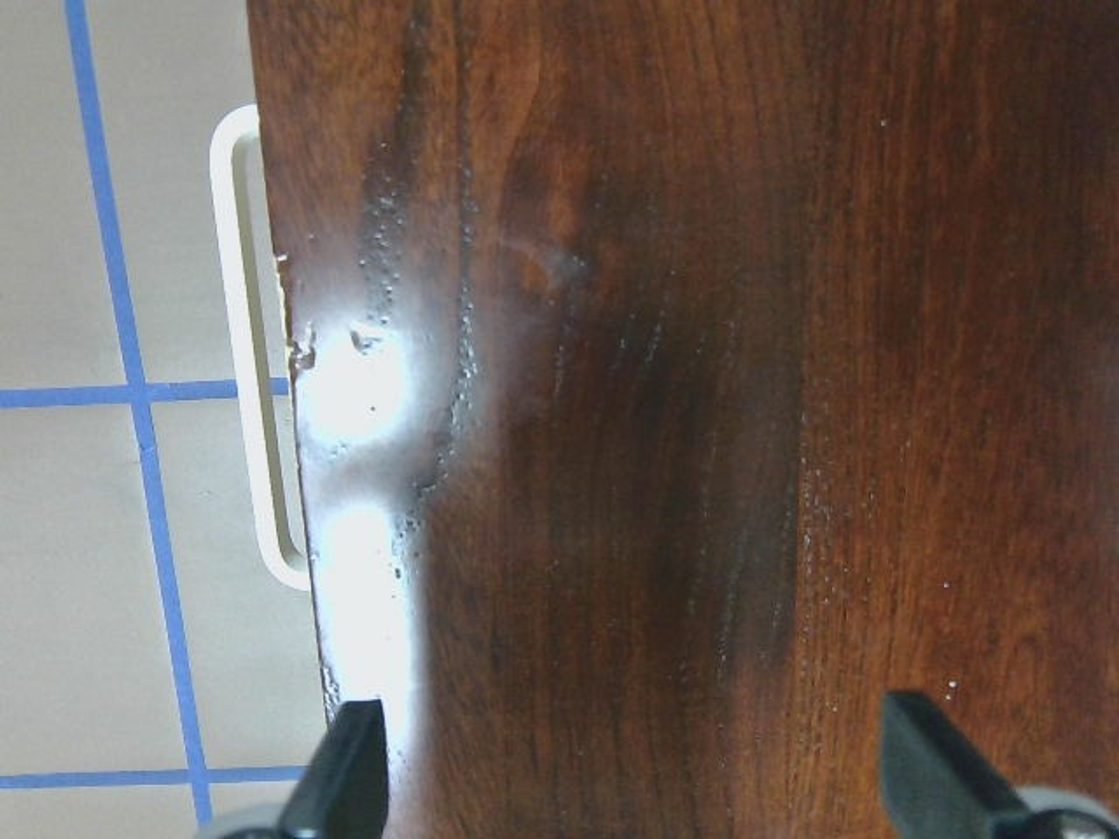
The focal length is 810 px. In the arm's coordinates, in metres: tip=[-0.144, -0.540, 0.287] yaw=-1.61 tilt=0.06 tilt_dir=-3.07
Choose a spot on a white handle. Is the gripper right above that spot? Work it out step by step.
White handle: pixel (238, 130)
Spot straight below the gripper: (605, 566)
Gap right in the picture ≈ -0.115 m
Gap up in the picture ≈ 0.136 m
Picture right, in the arm's axes = (cos(yaw), sin(yaw)) = (cos(-1.61), sin(-1.61)) = (-0.039, -0.999)
Picture up, in the arm's axes = (-sin(yaw), cos(yaw)) = (0.999, -0.039)
Move = gap right × picture right + gap up × picture up = -0.115 × (-0.039, -0.999) + 0.136 × (0.999, -0.039) = (0.140, 0.110) m
Target = tip + move = (-0.144, -0.540) + (0.140, 0.110) = (-0.004, -0.430) m
Distance to move = √(0.140² + 0.110²) = 0.178 m
Lined up (within 0.02 m)? 0.178 ≥ 0.02, so no
